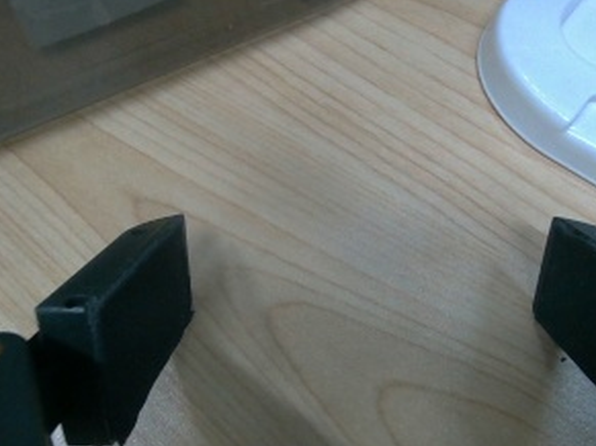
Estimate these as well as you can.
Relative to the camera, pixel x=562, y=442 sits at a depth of 3 inches.
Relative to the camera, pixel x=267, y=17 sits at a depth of 6 inches.
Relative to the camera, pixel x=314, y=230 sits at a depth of 4 inches.
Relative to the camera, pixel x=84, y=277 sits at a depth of 3 inches.
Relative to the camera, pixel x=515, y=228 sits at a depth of 4 inches.
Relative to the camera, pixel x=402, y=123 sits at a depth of 5 inches.
